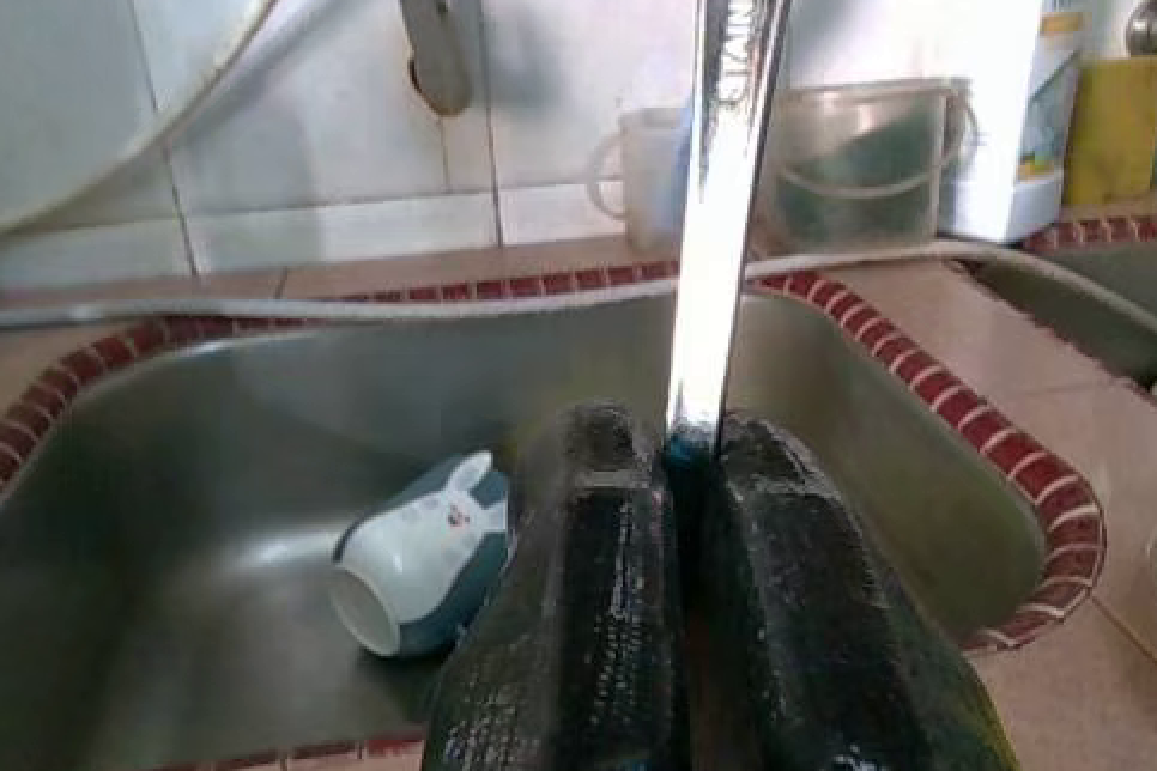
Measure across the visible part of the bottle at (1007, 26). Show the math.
Real size: about 7.8 cm
Edge pixels: (949, 20), (1087, 36)
Apparent size = sqrt((1087 - 949)^2 + (36 - 20)^2) = 139 px
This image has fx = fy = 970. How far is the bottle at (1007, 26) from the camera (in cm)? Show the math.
Depth = focal length * real size / apparent size = 970 * 7.8 / 139 = 54.4 cm
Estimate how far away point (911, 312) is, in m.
0.484
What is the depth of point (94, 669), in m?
0.430
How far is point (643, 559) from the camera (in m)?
0.072
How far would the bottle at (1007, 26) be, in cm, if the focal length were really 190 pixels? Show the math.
Depth = focal length * real size / apparent size = 190 * 7.8 / 139 = 10.7 cm
